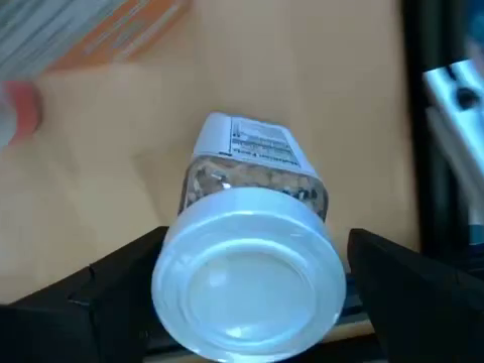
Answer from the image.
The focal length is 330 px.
### How far laterally do the gripper fingers have to travel to be aligned with the white-capped jar seen at (249, 276)? Reply in plain English.
Around 5 mm to the left.

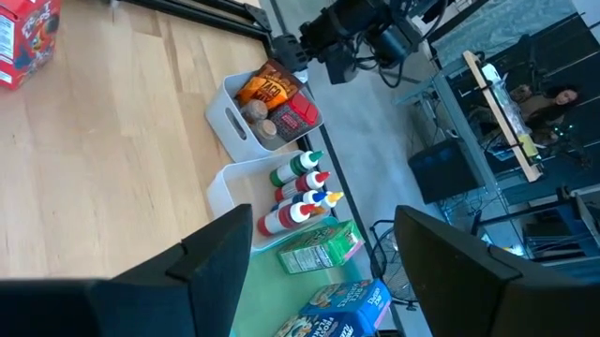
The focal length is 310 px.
### How far laterally do the gripper fingers have to travel to be aligned with the orange packet seen at (274, 84)? Reply in plain English.
Around 54 mm to the left.

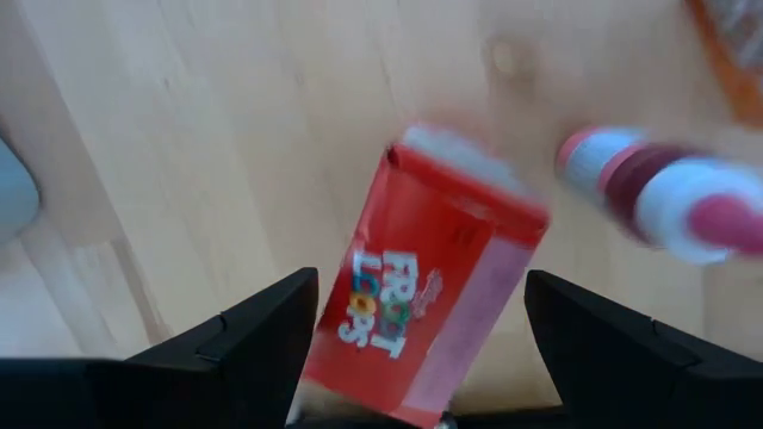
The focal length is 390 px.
### How far laterally do the gripper fingers have to travel to be aligned with the red packet seen at (454, 222)? Reply in plain English.
Around 6 mm to the right.

